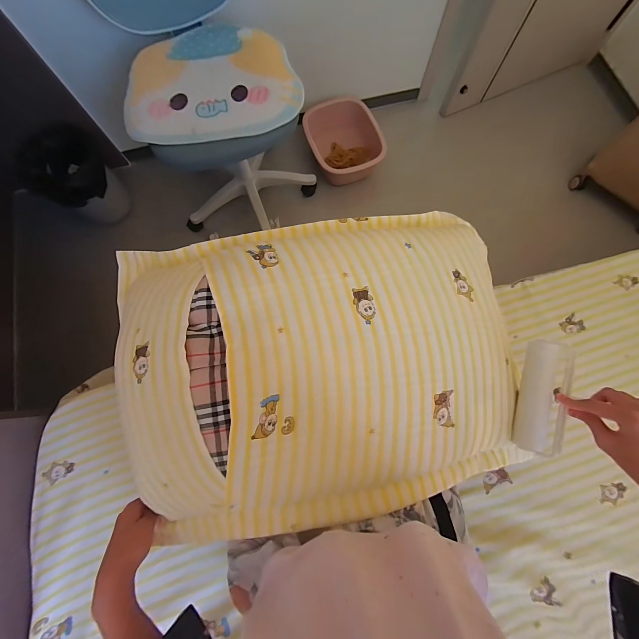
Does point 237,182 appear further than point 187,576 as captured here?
Yes

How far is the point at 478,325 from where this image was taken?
43.9cm

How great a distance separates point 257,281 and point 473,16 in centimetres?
129.2

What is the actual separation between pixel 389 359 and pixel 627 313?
1.808 ft

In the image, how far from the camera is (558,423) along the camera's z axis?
1.339ft

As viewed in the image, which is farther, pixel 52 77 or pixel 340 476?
pixel 52 77

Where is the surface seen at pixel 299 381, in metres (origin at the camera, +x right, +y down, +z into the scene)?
(-0.025, 0.080, 0.371)

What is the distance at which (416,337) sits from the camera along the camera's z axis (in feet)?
1.314

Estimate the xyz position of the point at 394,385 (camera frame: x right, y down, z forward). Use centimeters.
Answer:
(9.9, 8.8, 37.9)

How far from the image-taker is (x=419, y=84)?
4.112 ft

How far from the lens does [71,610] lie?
0.458m

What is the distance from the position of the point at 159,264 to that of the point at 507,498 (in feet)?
2.356

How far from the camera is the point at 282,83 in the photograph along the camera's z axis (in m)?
0.736

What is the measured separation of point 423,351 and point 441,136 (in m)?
1.337

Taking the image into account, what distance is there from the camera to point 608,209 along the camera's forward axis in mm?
1162

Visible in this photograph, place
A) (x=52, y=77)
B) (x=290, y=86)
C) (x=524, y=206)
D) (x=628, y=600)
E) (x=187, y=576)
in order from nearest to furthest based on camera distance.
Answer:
(x=628, y=600) < (x=187, y=576) < (x=290, y=86) < (x=52, y=77) < (x=524, y=206)

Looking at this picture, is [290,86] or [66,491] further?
[290,86]

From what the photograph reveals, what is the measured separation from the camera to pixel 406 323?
0.401 m

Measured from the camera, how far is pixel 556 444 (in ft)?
1.331

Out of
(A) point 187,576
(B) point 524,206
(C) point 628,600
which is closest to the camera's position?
(C) point 628,600

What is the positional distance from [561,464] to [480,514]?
0.164 metres

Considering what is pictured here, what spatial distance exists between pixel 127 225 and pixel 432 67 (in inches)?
55.21

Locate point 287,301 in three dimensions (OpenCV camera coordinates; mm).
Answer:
(-44, -25, 390)
